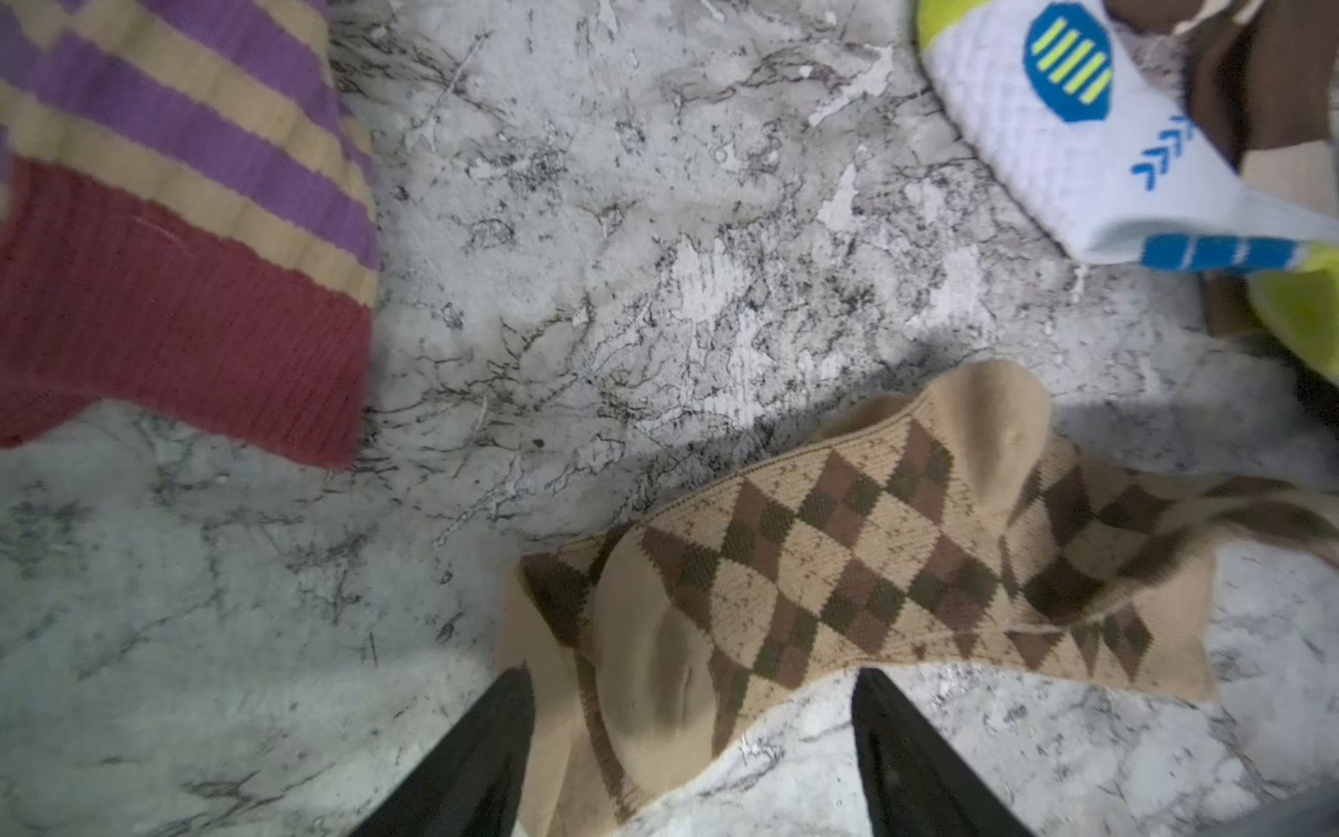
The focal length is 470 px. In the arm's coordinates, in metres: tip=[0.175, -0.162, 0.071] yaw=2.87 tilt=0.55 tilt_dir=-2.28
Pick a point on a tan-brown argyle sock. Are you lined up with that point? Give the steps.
Tan-brown argyle sock: at (936, 536)
Where the gripper would land: (645, 610)
Error right in the image: about 0.107 m
Error up in the image: about 0.015 m
Image right, in the arm's axes = (cos(yaw), sin(yaw)) = (cos(2.87), sin(2.87)) = (-0.963, 0.268)
Image up, in the arm's axes = (-sin(yaw), cos(yaw)) = (-0.268, -0.963)
Move = error right * image right + error up * image up = 0.107 * (-0.963, 0.268) + 0.015 * (-0.268, -0.963) = (-0.107, 0.014) m
Target = tip + move = (0.175, -0.162) + (-0.107, 0.014) = (0.068, -0.148) m
Distance to move = sqrt((-0.107)^2 + 0.014^2) = 0.108 m
Lined up (within 0.02 m)? 0.108 >= 0.02, so no
